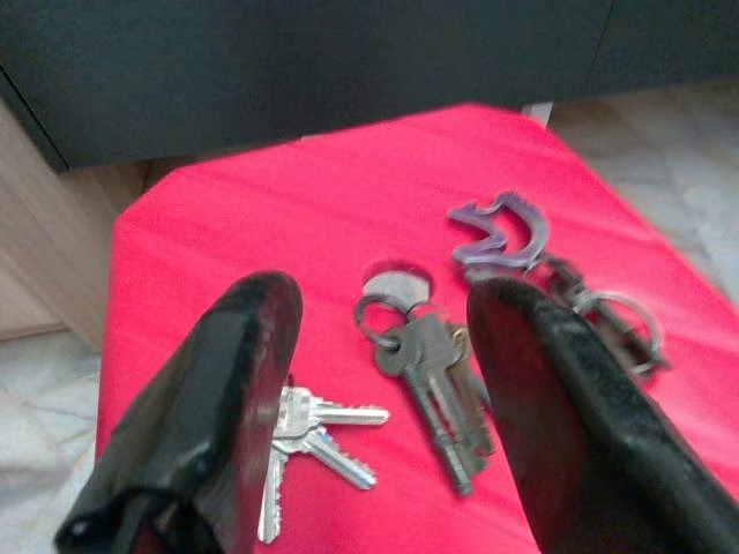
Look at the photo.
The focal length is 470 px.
Q: What's the camera depth reading for pixel (43, 75)? Answer in millimeters. A rough figure will do. Leave out the unit.
A: 549
Q: What's the z-distance of the purple clip @ (495, 231) from the camera? Answer in millimeters. A rough figure will do. Leave out the unit.
A: 215
Q: What distance separates the purple clip @ (495, 231) from pixel (43, 75)? Answer in millimeters. A rough figure will do. Leave out the unit.
A: 594
Q: Give me the depth of pixel (114, 90). Answer in millimeters. A rough figure will do. Leave out the unit.
A: 574
Q: What depth does the camera see pixel (37, 59) at? Answer in millimeters. A rough figure will do. Leave out the unit.
A: 536
Q: Estimate how far from the lens pixel (5, 395) is. Answer in millimeters. A rough figure will do. Leave out the unit.
A: 680
Q: I'm trying to tell which is farther from the camera, pixel (543, 332) or pixel (410, 371).
A: pixel (410, 371)
